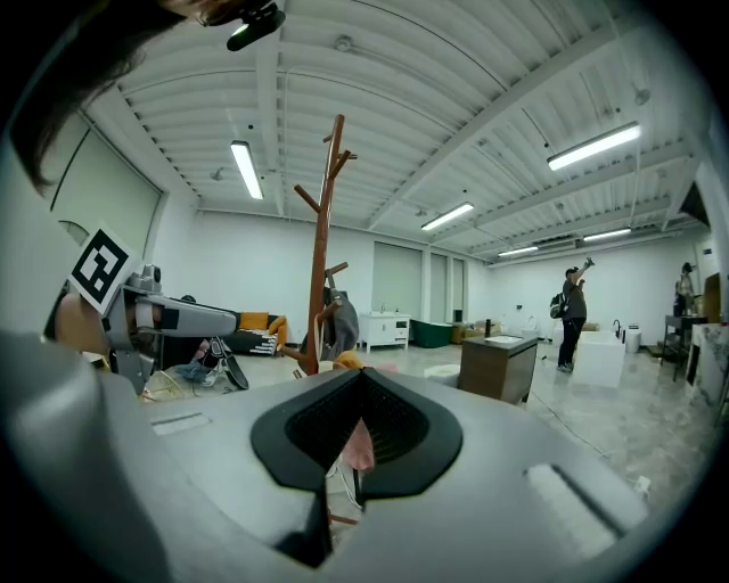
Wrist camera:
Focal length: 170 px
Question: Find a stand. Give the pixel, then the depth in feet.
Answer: (318, 249), 1.4 feet

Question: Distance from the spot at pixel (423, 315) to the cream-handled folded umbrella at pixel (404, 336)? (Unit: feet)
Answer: Cream-handled folded umbrella not found.

